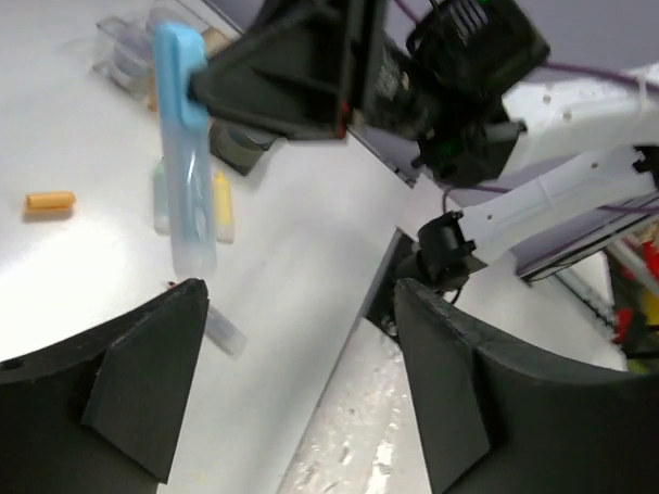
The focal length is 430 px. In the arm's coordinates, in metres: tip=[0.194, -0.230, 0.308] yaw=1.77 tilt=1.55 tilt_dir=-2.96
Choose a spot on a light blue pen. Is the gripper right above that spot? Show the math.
Light blue pen: pixel (179, 48)
Going straight down, the gripper lands at: (128, 447)
Offset right in the image ~ -0.062 m, ignoring height (the point only appears right of the landing spot because of the viewpoint)
Offset up in the image ~ 0.097 m
Image right, in the arm's axes = (cos(yaw), sin(yaw)) = (cos(1.77), sin(1.77)) = (-0.198, 0.980)
Image up, in the arm's axes = (-sin(yaw), cos(yaw)) = (-0.980, -0.198)
Move = offset right * image right + offset up * image up = -0.062 * (-0.198, 0.980) + 0.097 * (-0.980, -0.198) = (-0.083, -0.080) m
Target = tip + move = (0.194, -0.230) + (-0.083, -0.080) = (0.111, -0.310) m
Length of the move = sqrt((-0.083)**2 + (-0.080)**2) = 0.115 m
Lined up (within 0.02 m)? 0.115 >= 0.02, so no
